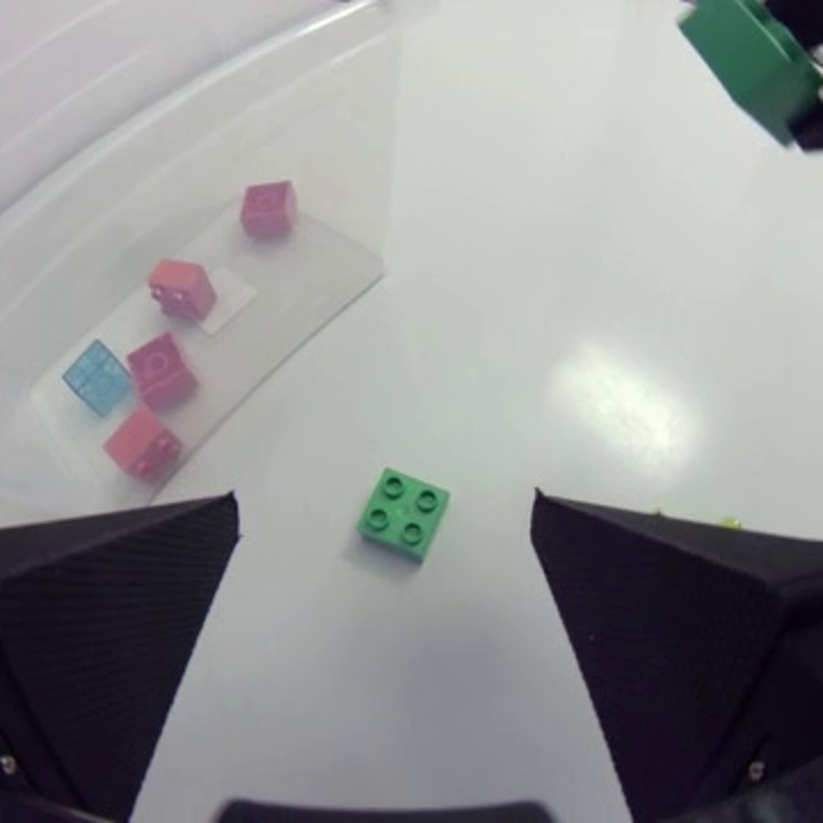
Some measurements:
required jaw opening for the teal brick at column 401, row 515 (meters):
0.032
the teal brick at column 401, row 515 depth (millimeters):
220
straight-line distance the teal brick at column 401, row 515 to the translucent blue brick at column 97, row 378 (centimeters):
13.7
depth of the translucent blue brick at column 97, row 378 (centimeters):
16.9
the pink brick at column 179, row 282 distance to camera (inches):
7.0
